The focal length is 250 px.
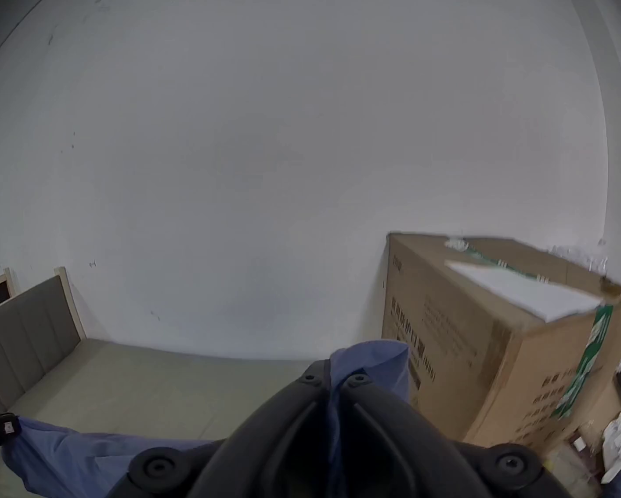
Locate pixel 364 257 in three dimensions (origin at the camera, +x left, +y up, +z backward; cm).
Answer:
(-18.1, -2.7, -82.2)

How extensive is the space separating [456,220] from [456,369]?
23.59 inches

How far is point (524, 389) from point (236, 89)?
1045mm

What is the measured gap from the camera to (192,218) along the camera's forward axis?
818 millimetres

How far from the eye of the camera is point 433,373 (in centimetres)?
42.2

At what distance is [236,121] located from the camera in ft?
2.418

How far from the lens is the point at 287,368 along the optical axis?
86.2 cm

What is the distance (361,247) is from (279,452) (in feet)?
2.576

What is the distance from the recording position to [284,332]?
901 millimetres

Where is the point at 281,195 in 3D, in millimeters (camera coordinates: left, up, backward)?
(95, 170, -789)

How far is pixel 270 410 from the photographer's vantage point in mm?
69

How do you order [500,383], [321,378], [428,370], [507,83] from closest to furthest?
[321,378]
[500,383]
[428,370]
[507,83]

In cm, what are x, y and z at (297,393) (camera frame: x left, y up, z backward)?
(0.5, -5.1, -7.9)

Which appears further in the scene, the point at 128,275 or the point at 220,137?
the point at 128,275

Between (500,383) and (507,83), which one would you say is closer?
(500,383)

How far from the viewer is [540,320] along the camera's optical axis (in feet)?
0.710

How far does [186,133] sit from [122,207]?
400 millimetres

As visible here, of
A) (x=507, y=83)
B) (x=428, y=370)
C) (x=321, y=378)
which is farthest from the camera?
(x=507, y=83)

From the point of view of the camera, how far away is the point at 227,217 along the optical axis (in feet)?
2.666

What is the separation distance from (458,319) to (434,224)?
51.1 centimetres

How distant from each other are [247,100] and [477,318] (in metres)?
0.850

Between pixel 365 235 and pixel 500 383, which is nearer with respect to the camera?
pixel 500 383

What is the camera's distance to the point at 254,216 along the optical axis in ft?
2.650
